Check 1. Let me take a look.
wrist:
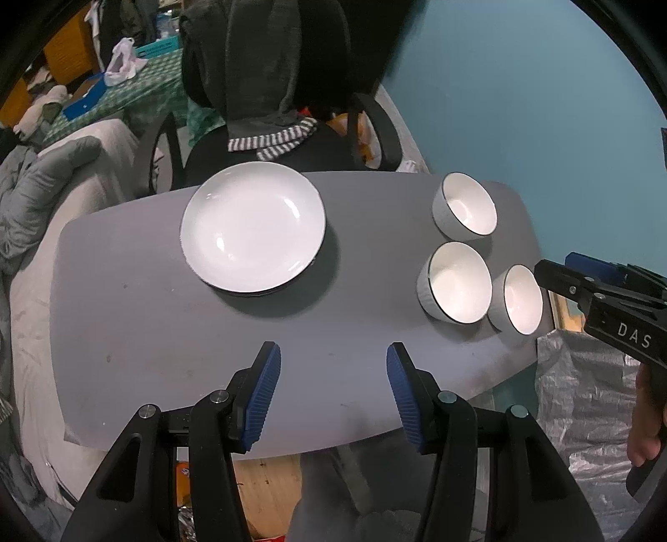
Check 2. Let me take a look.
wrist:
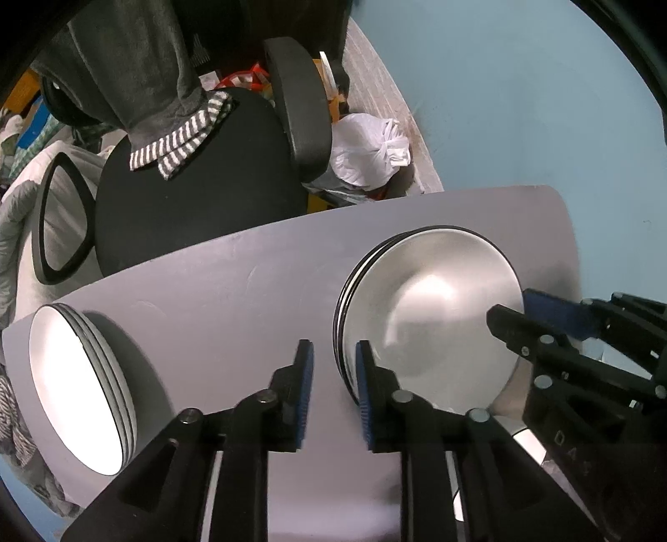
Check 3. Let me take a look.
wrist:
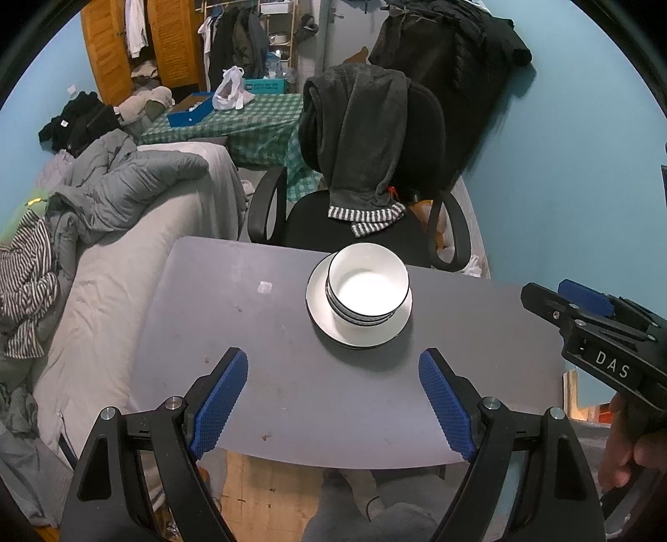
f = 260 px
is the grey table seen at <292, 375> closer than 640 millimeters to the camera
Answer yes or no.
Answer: yes
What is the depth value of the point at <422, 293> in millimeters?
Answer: about 460 millimeters
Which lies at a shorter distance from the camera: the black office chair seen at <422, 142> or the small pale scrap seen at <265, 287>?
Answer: the small pale scrap
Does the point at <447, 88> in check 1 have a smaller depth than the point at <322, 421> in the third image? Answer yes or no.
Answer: no
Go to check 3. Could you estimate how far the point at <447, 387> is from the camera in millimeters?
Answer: about 91 millimeters
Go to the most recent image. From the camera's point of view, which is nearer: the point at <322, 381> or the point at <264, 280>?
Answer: the point at <322, 381>
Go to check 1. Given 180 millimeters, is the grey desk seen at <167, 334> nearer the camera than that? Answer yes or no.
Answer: no
